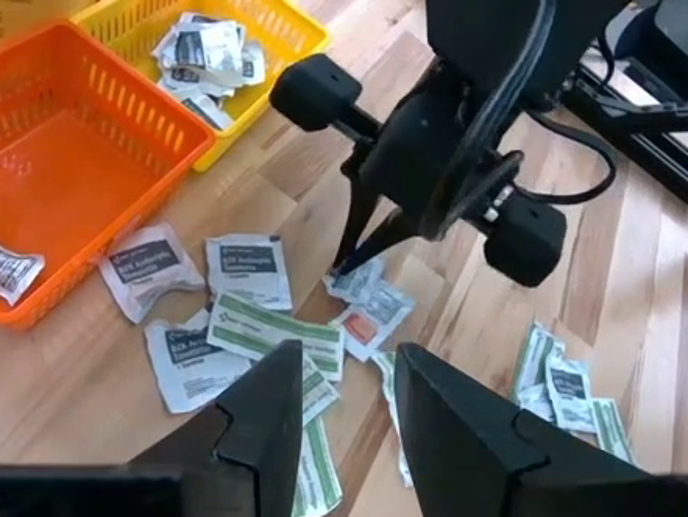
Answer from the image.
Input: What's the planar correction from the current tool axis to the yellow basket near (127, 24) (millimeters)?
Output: left: 128 mm / up: 104 mm
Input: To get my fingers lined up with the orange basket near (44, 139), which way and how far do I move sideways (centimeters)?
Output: left: 17.0 cm
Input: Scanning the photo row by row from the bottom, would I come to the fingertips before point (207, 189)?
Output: yes
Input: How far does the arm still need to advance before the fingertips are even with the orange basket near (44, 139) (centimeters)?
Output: 22.1 cm
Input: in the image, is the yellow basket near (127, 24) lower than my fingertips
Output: no
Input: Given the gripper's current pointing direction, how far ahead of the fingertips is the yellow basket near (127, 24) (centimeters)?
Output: 27.0 cm
